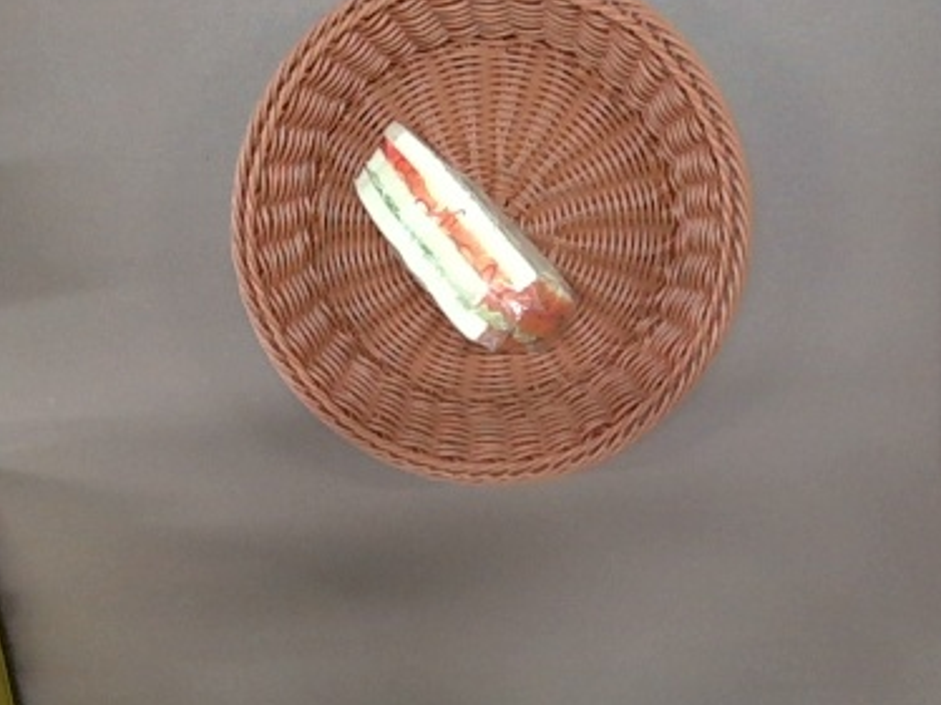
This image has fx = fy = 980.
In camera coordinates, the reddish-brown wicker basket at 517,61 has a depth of 0.564 m.
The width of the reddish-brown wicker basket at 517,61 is 0.290 m.
